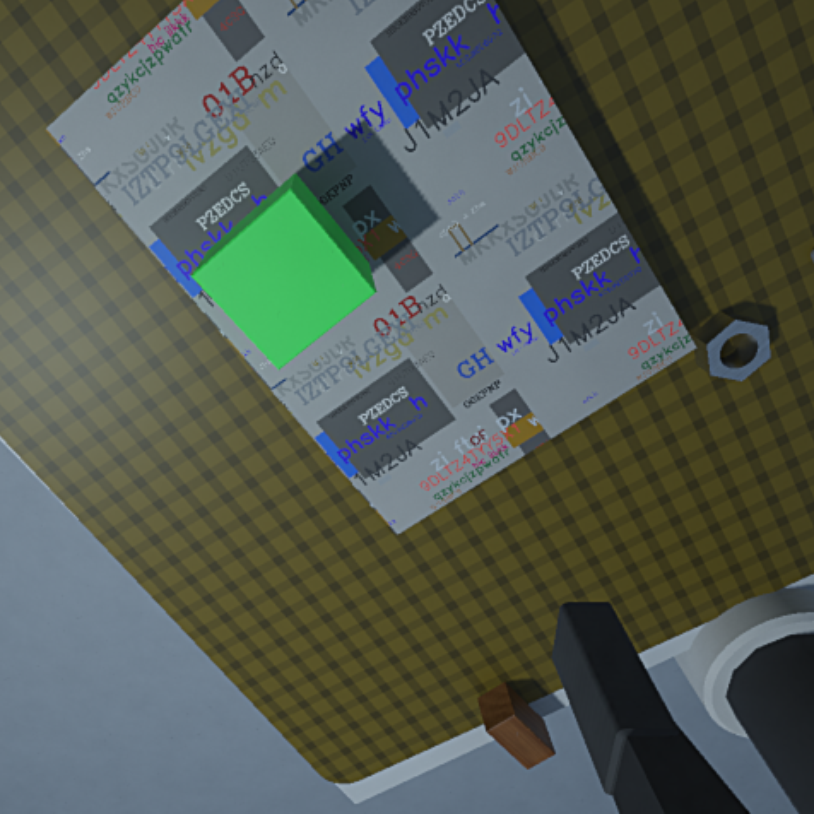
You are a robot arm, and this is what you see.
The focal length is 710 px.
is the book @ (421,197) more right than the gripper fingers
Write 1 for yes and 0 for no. 1
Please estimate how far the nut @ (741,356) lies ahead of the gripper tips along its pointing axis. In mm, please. 223
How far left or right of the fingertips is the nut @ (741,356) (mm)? right: 195
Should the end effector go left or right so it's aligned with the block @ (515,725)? right
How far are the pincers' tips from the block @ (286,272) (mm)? 163
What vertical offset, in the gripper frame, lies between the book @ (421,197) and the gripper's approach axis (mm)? up: 23
